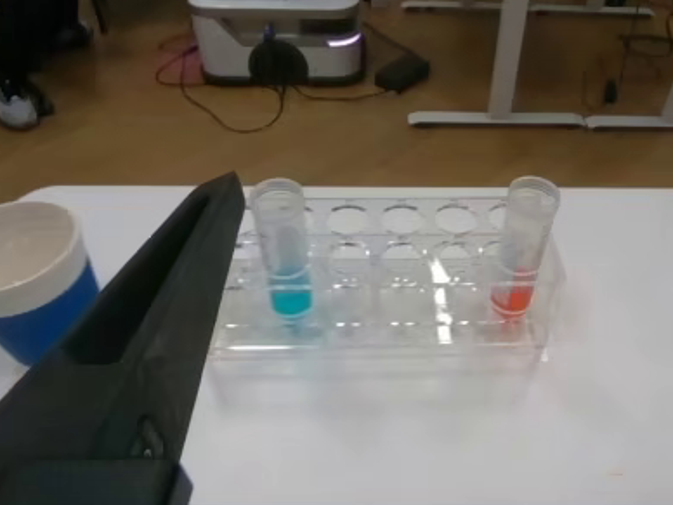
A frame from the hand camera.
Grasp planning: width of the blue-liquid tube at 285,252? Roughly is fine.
3 centimeters
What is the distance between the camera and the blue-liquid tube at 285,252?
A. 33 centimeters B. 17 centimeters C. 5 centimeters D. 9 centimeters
A. 33 centimeters
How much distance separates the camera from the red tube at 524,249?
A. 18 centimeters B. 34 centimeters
B. 34 centimeters
